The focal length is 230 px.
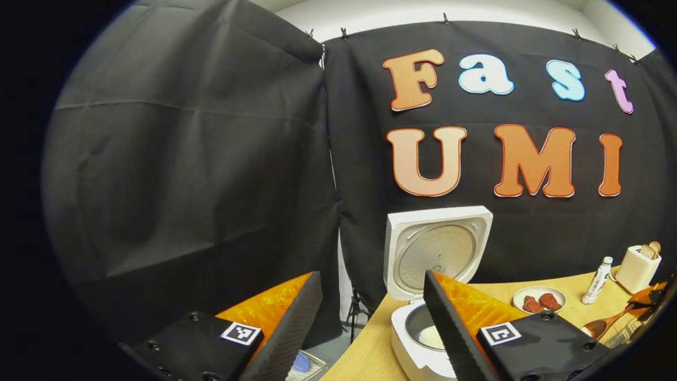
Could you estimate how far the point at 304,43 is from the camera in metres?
0.83

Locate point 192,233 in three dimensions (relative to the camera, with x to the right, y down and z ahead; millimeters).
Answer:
(-364, 121, 454)

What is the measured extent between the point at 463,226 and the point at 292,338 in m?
0.38

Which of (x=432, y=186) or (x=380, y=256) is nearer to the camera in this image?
(x=432, y=186)

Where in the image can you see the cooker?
(421, 363)

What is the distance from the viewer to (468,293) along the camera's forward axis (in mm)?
98

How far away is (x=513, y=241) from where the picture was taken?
624mm

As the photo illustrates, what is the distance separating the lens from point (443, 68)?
2.265 feet

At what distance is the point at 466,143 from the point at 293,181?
2.160 ft

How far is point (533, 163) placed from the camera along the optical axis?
0.56 metres

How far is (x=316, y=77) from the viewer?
2.993 feet

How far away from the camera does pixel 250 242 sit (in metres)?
0.62

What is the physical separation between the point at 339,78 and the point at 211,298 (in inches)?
43.25

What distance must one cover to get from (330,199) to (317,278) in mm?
846

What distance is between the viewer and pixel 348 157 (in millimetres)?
966

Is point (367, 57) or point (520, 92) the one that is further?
point (367, 57)

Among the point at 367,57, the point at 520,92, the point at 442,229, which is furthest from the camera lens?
the point at 367,57

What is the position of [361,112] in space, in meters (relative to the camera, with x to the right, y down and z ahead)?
(0.094, -0.394, 0.927)
